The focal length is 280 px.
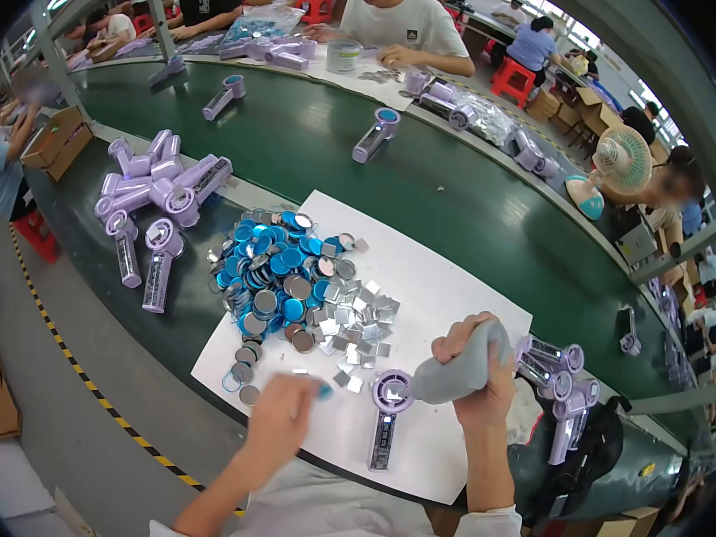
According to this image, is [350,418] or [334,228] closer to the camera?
[350,418]

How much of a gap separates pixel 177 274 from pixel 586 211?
104.8 cm

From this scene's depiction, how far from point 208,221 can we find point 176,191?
8.3cm

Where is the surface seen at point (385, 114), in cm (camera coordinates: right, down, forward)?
(6.2, -33.4, 52.7)

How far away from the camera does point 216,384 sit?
334mm

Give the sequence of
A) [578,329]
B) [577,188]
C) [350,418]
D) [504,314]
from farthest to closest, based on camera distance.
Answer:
[577,188]
[578,329]
[504,314]
[350,418]

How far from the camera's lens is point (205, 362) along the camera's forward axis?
1.128 feet

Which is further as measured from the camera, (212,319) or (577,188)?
(577,188)

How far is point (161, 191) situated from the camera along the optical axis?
1.268 ft

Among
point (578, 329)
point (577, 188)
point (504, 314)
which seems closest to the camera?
point (504, 314)

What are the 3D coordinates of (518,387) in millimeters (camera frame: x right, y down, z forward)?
(285, 205, 389)

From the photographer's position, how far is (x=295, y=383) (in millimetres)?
294

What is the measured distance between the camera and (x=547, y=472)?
32.6cm

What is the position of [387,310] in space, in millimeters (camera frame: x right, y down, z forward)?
(45, 63, 413)

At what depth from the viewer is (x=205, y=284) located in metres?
0.394

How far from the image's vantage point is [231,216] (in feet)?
1.440

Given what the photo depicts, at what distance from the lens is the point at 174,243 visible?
0.384 m

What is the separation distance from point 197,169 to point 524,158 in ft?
2.565

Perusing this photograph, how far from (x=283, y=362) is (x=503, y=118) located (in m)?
0.832

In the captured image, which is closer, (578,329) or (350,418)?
(350,418)

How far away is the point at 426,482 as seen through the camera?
1.062 feet

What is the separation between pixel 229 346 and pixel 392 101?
0.682m

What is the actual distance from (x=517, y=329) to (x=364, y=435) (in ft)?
1.063
